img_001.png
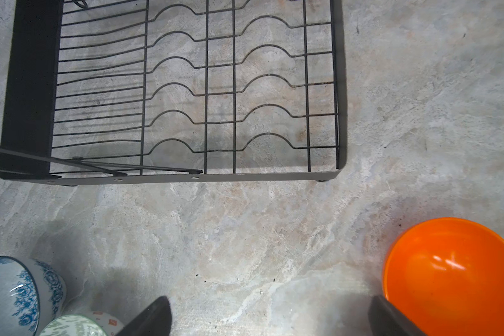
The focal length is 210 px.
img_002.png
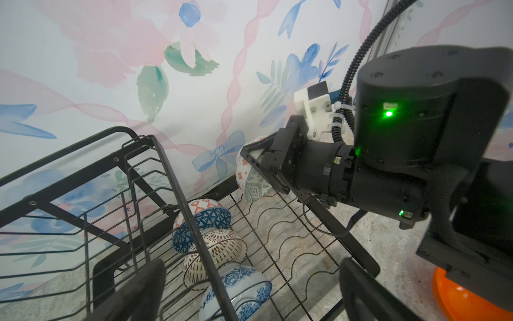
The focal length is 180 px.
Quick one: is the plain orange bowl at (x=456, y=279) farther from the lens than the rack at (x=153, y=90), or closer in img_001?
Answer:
Closer
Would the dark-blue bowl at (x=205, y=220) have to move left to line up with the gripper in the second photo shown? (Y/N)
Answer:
N
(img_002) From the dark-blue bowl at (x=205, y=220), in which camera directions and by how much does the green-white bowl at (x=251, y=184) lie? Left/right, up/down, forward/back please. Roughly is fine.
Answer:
8 centimetres to the right; 6 centimetres up; 3 centimetres back
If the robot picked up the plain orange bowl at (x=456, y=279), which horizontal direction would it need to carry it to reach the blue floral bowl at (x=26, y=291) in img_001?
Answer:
Left
